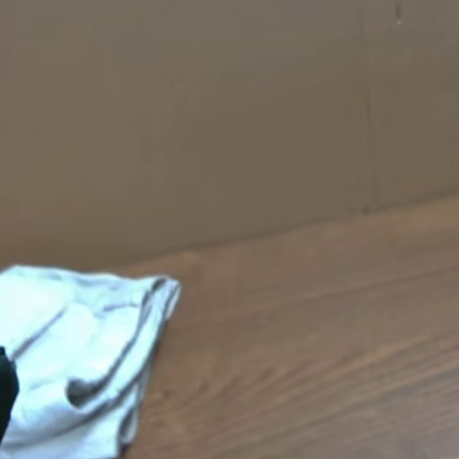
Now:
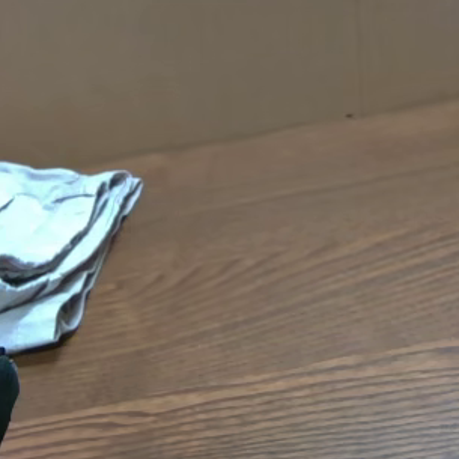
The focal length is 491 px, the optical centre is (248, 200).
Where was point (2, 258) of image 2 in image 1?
[71, 383]
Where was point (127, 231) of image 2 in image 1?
[169, 336]
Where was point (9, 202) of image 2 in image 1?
[63, 310]
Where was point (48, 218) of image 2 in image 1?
[99, 327]
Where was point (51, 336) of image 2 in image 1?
[113, 452]
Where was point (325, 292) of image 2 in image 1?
[354, 404]
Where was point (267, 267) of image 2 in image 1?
[299, 376]
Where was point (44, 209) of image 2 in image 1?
[94, 317]
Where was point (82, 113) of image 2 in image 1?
[122, 217]
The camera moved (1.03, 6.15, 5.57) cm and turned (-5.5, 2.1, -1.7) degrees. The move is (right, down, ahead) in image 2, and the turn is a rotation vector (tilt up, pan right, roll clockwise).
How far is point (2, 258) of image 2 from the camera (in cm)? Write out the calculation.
Match in image 1: (71, 383)
Lens distortion: small
Corrected for the turn = (71, 383) rotated by (5.5, -2.1, 1.7) degrees = (51, 328)
Disparity in y = 328 - 258 = 70 px
Pixels from centre = 328 - 200 = 128 px
Depth = (focal length * move down - pixels from centre * move ahead) / disparity = (491 * 6.15 - 128 * 5.57) / 70 = (3019.65 - 712.96) / 70 = 2306.69 / 70 = 33.0 cm
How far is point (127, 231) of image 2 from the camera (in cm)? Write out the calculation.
Match in image 1: (169, 336)
Lens distortion: small
Corrected for the turn = (169, 336) rotated by (5.5, -2.1, 1.7) degrees = (149, 285)
Disparity in y = 285 - 231 = 54 px
Pixels from centre = 285 - 200 = 85 px
Depth = (focal length * move down - pixels from centre * move ahead) / disparity = (491 * 6.15 - 85 * 5.57) / 54 = (3019.65 - 473.45) / 54 = 2546.2 / 54 = 47.2 cm
